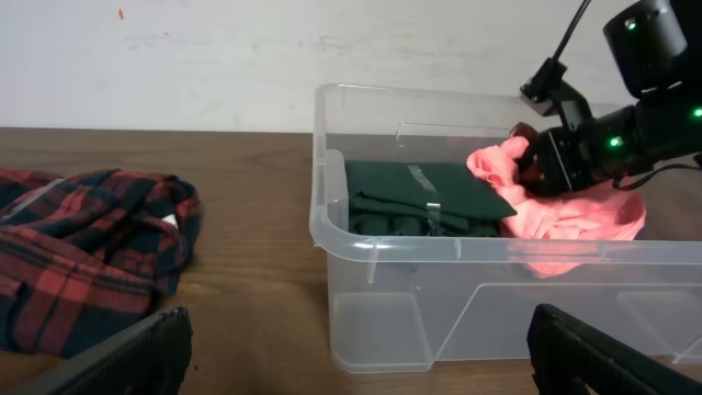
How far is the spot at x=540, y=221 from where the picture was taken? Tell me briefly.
35.4 cm, roughly.
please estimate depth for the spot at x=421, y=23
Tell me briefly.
About 54.6 cm from the camera.
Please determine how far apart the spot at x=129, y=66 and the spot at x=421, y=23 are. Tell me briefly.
roughly 44.1 cm
